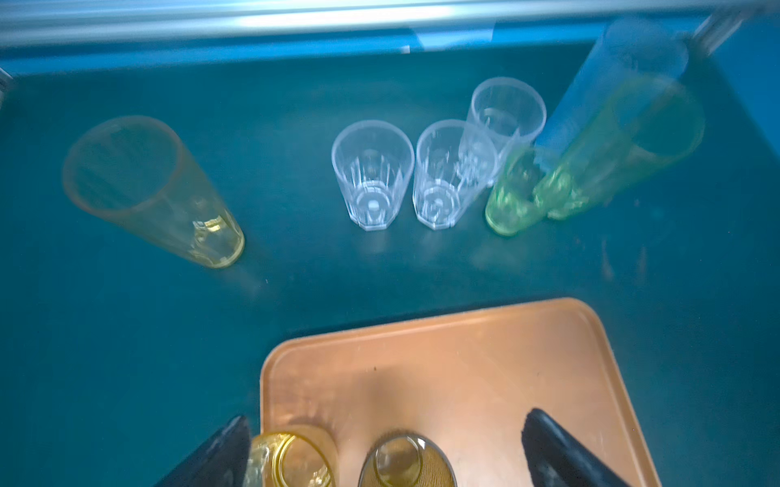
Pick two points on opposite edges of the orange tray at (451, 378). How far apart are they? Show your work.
Real size ≈ 38.3 cm
Opposite edges: (261, 392), (627, 392)
Size in the image = 627 − 261 = 366 px
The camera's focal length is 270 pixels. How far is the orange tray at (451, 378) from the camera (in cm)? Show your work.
Distance from the camera = focal length × real size / size in the image = 270 × 38.3 / 366 = 28.3 cm
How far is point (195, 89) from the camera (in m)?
0.399
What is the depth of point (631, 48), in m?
0.269
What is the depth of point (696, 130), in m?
0.235
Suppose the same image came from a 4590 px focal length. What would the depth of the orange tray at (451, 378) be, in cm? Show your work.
Distance from the camera = focal length × real size / size in the image = 4590 × 38.3 / 366 = 480.3 cm
